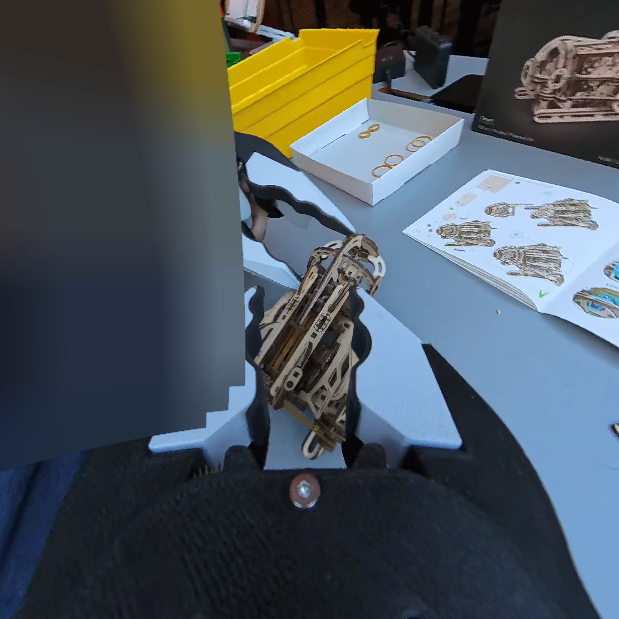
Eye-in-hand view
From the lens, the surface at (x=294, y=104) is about 0.401 m away.
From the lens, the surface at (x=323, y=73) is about 0.397 m away.
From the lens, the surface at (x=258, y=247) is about 0.190 m away.
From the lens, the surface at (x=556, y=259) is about 0.233 m away.
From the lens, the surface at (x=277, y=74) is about 0.531 m away.
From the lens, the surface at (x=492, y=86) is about 0.329 m away.
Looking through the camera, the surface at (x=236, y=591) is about 0.039 m away.
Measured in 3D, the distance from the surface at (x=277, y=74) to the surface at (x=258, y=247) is 0.553 m.
